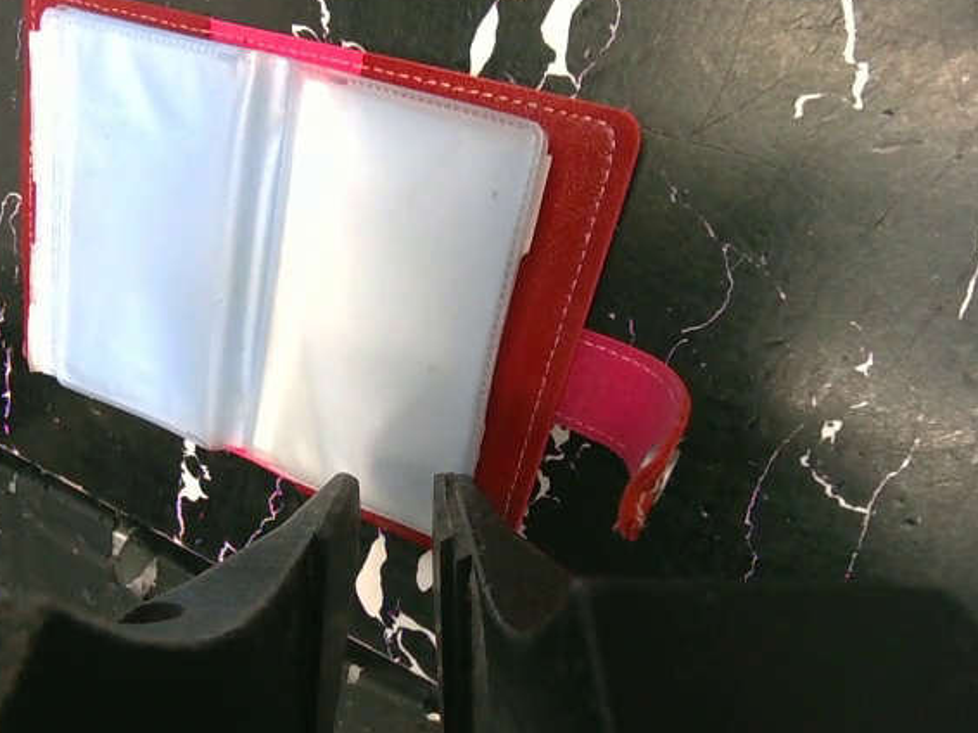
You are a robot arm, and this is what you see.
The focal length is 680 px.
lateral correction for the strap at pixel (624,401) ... 4.7 cm right
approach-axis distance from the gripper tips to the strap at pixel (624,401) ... 0.6 cm
